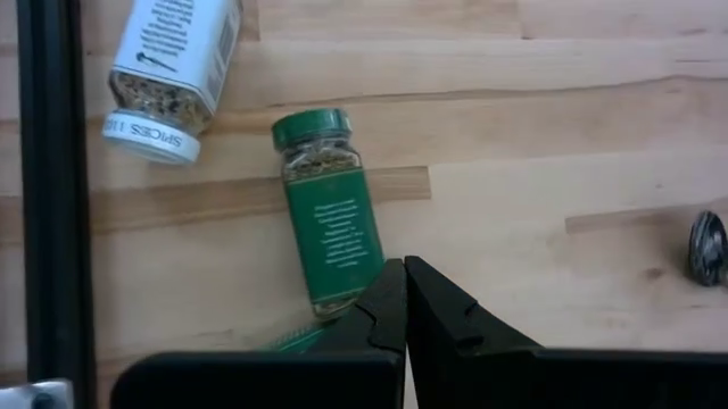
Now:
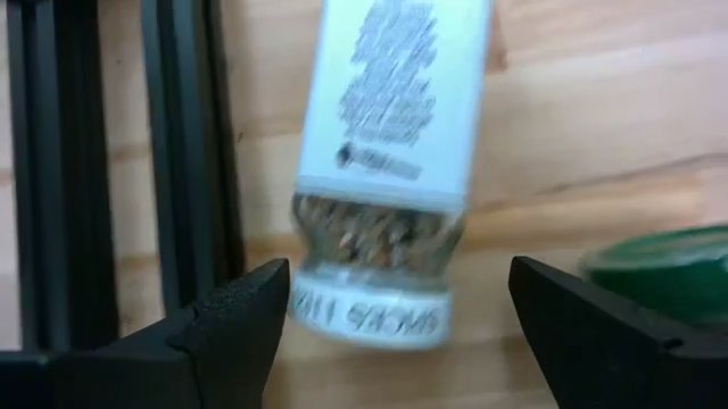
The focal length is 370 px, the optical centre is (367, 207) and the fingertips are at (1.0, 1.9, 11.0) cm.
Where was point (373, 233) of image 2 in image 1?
[152, 95]
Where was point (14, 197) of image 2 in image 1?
out of view
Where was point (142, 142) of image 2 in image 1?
[14, 43]
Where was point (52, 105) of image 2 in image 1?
out of view
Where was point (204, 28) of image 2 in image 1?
out of view
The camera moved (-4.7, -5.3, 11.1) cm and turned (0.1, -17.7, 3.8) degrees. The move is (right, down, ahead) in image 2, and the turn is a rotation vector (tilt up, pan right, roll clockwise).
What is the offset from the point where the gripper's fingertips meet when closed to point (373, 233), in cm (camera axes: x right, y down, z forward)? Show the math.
Same point in image 1: (152, 95)
Lens distortion: small
With the camera's turn undone = (152, 95) rotated by (-0.1, 17.7, -3.8) degrees = (279, 118)
Parallax in y = 118 - 233 = -115 px
Pixels from centre = 118 - 207 = -89 px
Depth = (focal length * move down - pixels from centre * move ahead) / parallax = (370 * (-5.3) - (-89) * 11.1) / (-115) = (-1961 - (-987.9)) / (-115) = -973.1 / (-115) = 8.5 cm
Right of the camera = (x - centre x) * depth / focal length = (373 - 367) * 8.5 / 370 = 0.1 cm
Down from the camera = (y - centre y) * depth / focal length = (233 - 207) * 8.5 / 370 = 0.6 cm
Offset = (right, down, depth) - fingertips = (0.1, 0.6, 8.5) - (1.0, 1.9, 11.0) = (-0.9, -1.3, -2.5) cm
If I closed now, would that point be between the fingertips? no
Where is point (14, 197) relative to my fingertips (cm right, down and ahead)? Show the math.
Same point in image 1: out of view, so can't triangulate
Estimated depth ~ 12.1 cm
Right of the camera ~ -11.7 cm
Down from the camera ~ -0.4 cm
Offset = (right, down, depth) - fingertips = (-11.7, -0.4, 12.1) - (1.0, 1.9, 11.0) = (-12.7, -2.3, 1.1) cm
If I closed now, would that point be between the fingertips? no
